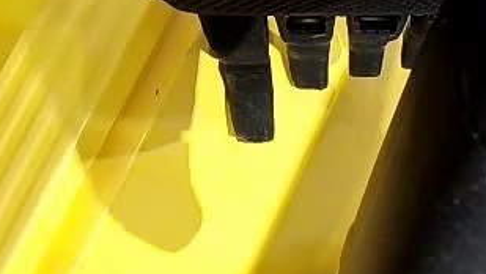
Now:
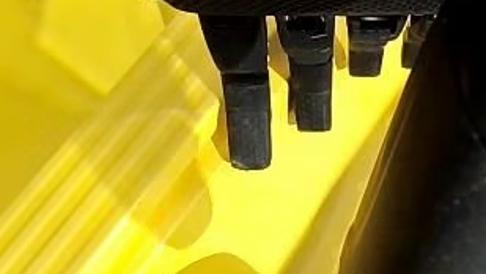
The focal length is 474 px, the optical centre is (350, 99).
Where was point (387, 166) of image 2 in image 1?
on the gripper
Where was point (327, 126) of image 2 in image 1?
out of view
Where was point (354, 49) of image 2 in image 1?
on the gripper
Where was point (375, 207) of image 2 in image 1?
on the gripper
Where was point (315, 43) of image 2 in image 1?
on the gripper
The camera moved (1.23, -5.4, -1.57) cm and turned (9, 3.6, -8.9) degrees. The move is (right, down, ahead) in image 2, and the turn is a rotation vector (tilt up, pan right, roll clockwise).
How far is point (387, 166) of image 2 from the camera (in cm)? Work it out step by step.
Match in image 1: it moves with the camera, so can't triangulate
Estimated depth ≈ 7.0 cm
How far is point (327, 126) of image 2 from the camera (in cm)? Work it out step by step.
Match in image 1: out of view, so can't triangulate
Estimated depth ≈ 19.0 cm
